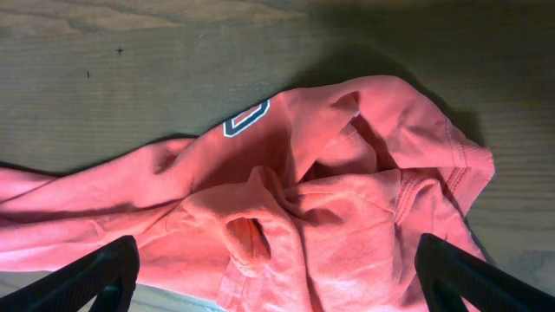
1. With axes x right, y down, z forward, give the vector in cm that goes from the camera to the folds.
(3.6, 3.5, 18.5)
2. State the position of the dark-edged emblem relative to the fingertips of the gripper as x, y, z values in cm, with the camera axes being x right, y down, z forward.
(-2.3, -6.2, 12.8)
